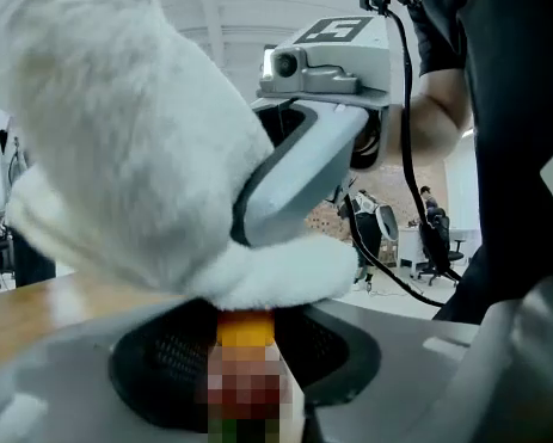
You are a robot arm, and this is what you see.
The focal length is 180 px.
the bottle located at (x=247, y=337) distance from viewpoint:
6.7 centimetres
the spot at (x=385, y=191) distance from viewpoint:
349.1 centimetres
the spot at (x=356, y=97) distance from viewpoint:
11.4 centimetres
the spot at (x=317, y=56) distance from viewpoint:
11.5 centimetres
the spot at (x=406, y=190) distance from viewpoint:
354.3 centimetres
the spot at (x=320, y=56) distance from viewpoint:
11.4 centimetres
